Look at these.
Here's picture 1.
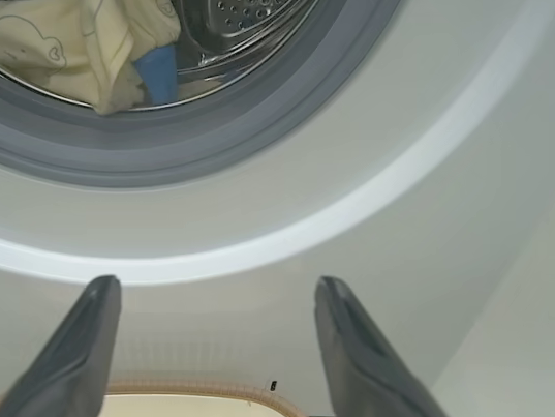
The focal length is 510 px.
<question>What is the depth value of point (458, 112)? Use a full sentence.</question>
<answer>The distance from the camera to point (458, 112) is 0.310 metres.</answer>
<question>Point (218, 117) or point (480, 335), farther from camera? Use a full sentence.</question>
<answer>Between point (218, 117) and point (480, 335), the object deeper in the scene is point (480, 335).</answer>
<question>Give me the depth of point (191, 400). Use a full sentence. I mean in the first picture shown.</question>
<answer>By my estimate, point (191, 400) is 0.410 metres from the camera.</answer>
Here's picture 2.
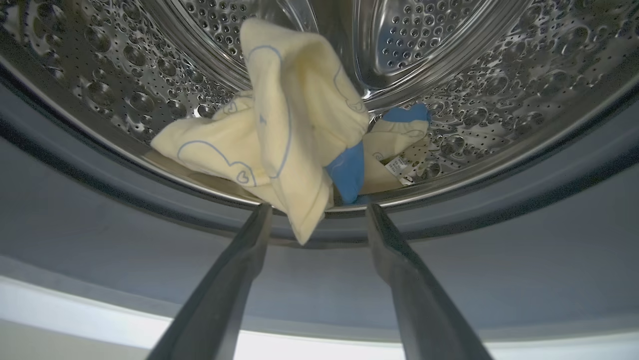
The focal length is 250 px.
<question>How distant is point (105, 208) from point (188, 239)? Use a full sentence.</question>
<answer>A straight line from point (188, 239) to point (105, 208) would be 0.051 metres long.</answer>
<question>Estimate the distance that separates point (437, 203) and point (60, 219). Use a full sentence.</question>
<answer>The estimated distance from point (60, 219) to point (437, 203) is 0.214 metres.</answer>
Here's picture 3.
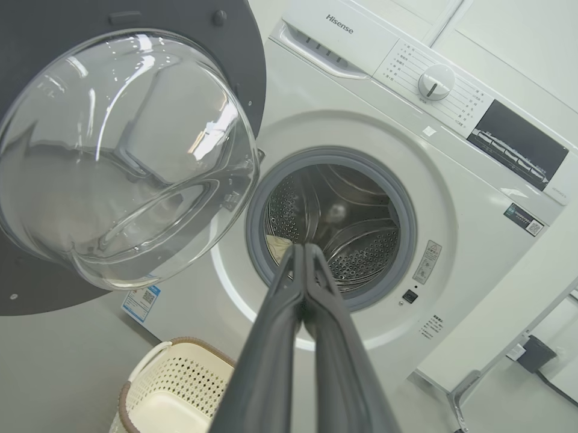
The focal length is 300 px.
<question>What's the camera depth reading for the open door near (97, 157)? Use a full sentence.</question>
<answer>The camera sees the open door near (97, 157) at a depth of 0.281 metres.</answer>
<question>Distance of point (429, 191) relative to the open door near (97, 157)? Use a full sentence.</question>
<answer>The open door near (97, 157) and point (429, 191) sit about 0.498 metres from each other.</answer>
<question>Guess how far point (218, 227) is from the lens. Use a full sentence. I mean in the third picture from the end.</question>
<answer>Point (218, 227) appears at a camera distance of 0.366 metres.</answer>
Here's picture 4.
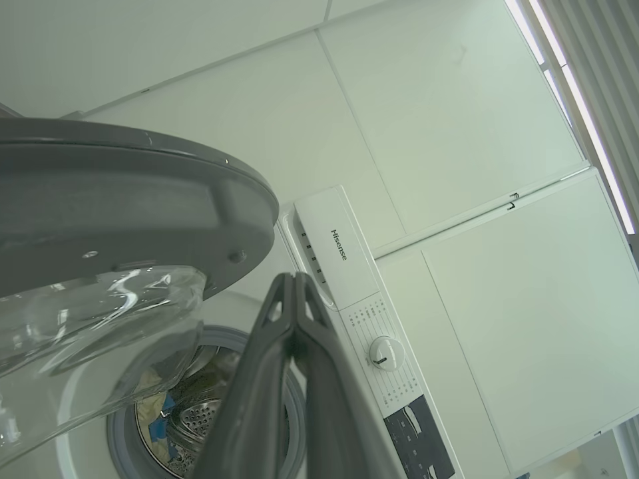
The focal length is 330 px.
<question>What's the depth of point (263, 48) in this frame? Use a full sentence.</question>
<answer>Point (263, 48) appears at a camera distance of 1.001 metres.</answer>
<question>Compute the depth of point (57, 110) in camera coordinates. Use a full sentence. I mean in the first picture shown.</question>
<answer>The estimated depth of point (57, 110) from the camera is 0.347 metres.</answer>
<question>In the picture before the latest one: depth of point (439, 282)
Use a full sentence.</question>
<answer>Point (439, 282) appears at a camera distance of 0.540 metres.</answer>
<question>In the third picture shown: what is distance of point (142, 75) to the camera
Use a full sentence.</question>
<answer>The depth at point (142, 75) is 0.271 metres.</answer>
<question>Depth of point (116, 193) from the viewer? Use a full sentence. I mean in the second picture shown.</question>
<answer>Point (116, 193) sits 0.149 metres from the camera.</answer>
